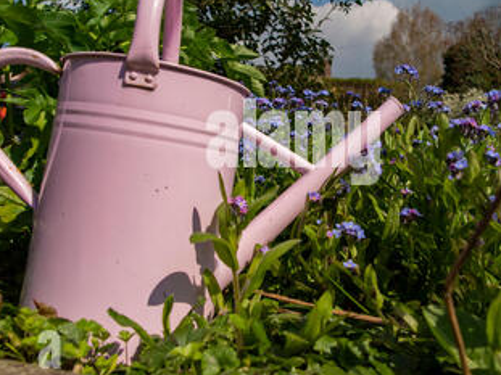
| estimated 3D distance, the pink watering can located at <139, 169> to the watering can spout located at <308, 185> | 17.5 cm |
